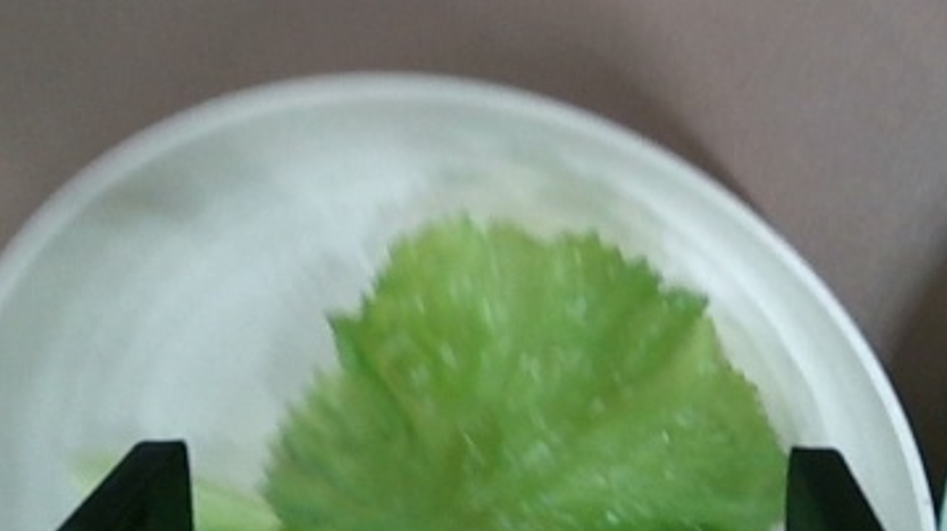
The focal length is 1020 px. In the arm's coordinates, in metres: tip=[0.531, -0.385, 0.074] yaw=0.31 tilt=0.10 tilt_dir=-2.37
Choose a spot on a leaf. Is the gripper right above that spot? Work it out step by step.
Leaf: pixel (519, 453)
Spot straight below the gripper: (527, 378)
Gap right in the picture ≈ -0.002 m
Gap up in the picture ≈ -0.016 m
Picture right, in the arm's axes = (cos(yaw), sin(yaw)) = (cos(0.31), sin(0.31)) = (0.952, 0.305)
Picture up, in the arm's axes = (-sin(yaw), cos(yaw)) = (-0.305, 0.952)
Move = gap right · picture right + gap up · picture up = -0.002 · (0.952, 0.305) + (-0.016) · (-0.305, 0.952) = (0.003, -0.016) m
New position = tip + move = (0.531, -0.385) + (0.003, -0.016) = (0.534, -0.401) m
Distance to move = √(0.003² + (-0.016)²) = 0.016 m
Lined up (within 0.02 m)? 0.016 < 0.02, so yes
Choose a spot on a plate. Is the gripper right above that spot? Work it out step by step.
Plate: pixel (203, 240)
Spot straight below the gripper: (527, 378)
Gap right in the picture ≈ -0.073 m
Gap up in the picture ≈ 0.028 m
Picture right, in the arm's axes = (cos(yaw), sin(yaw)) = (cos(0.31), sin(0.31)) = (0.952, 0.305)
Picture up, in the arm's axes = (-sin(yaw), cos(yaw)) = (-0.305, 0.952)
Move = gap right · picture right + gap up · picture up = -0.073 · (0.952, 0.305) + 0.028 · (-0.305, 0.952) = (-0.078, 0.004) m
New position = tip + move = (0.531, -0.385) + (-0.078, 0.004) = (0.453, -0.381) m
Distance to move = √((-0.078)² + 0.004²) = 0.078 m
Lined up (within 0.02 m)? 0.078 ≥ 0.02, so no
